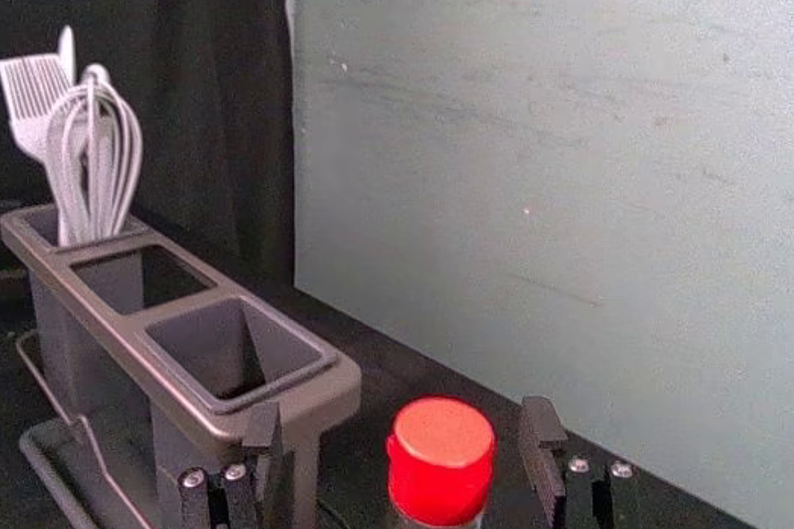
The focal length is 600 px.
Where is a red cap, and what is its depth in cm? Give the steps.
Location: (443, 441)
Opposite edges: (390, 461), (491, 461)
Size in the image = 491 - 390 = 101 px
Actual size ≈ 2.8 cm
Distance = focal length · actual size / size in the image = 600 · 2.8 / 101 = 16.6 cm
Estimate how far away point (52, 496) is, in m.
0.347
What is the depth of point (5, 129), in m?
0.806
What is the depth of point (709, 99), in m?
0.585
